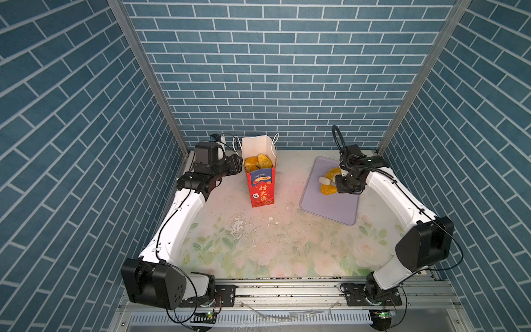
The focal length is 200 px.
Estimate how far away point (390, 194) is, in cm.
52.4
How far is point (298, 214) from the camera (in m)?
0.974
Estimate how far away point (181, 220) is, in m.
0.464
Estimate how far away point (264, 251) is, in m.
0.860
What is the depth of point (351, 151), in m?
0.676
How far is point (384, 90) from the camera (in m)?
0.984
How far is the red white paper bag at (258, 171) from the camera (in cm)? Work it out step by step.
Real size ≈ 33.1 cm
Opposite edges: (255, 136), (261, 206)
Size in pixels = √((261 - 255)² + (206 - 136)²) = 70 px
Depth = focal length × real size / size in pixels = 200 × 33.1 / 70 = 94.6 cm
